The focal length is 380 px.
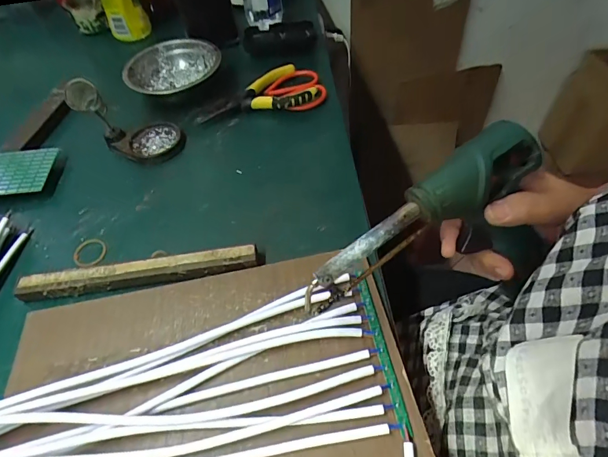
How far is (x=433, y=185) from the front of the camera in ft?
0.82

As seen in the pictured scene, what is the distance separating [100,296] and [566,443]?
35.2 cm

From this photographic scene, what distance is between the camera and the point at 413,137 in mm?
901

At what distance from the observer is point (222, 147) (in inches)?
17.65

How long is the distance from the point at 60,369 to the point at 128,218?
159 mm

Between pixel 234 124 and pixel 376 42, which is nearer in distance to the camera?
pixel 234 124

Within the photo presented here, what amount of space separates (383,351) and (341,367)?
0.03m

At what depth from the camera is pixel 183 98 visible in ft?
1.61

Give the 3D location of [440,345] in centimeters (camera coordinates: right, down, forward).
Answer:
(12.2, 10.4, 34.1)

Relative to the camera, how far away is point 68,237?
0.39 meters

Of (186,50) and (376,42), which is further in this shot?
(376,42)

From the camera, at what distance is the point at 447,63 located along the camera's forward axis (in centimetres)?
76.0

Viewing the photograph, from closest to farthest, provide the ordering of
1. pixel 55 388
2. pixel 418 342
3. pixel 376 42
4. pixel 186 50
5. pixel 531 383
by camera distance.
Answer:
pixel 531 383 → pixel 55 388 → pixel 418 342 → pixel 186 50 → pixel 376 42

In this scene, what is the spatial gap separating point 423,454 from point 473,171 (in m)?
0.19

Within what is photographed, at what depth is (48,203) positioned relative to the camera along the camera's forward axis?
417mm

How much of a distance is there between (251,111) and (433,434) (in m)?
0.39

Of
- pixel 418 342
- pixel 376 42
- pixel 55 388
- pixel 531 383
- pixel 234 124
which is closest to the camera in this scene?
pixel 531 383

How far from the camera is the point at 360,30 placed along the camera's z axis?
0.56 metres

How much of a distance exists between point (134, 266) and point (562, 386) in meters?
0.32

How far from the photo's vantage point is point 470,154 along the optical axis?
0.25 m

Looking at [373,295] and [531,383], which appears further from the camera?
[373,295]

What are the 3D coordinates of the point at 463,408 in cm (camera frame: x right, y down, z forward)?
(12.3, 13.8, 29.3)

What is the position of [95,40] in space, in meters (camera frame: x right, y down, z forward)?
(-0.344, -0.309, 0.629)
